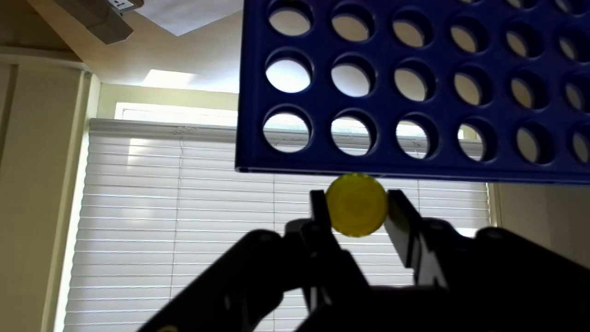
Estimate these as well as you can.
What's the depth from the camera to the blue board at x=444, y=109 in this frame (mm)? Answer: Around 182 millimetres
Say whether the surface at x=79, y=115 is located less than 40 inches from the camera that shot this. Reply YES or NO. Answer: YES
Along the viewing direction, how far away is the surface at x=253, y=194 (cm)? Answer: Around 71 centimetres
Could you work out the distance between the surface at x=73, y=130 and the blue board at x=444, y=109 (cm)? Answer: Around 69 centimetres
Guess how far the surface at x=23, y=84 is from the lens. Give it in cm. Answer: Around 65 centimetres
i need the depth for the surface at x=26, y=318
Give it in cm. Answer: Around 58 centimetres
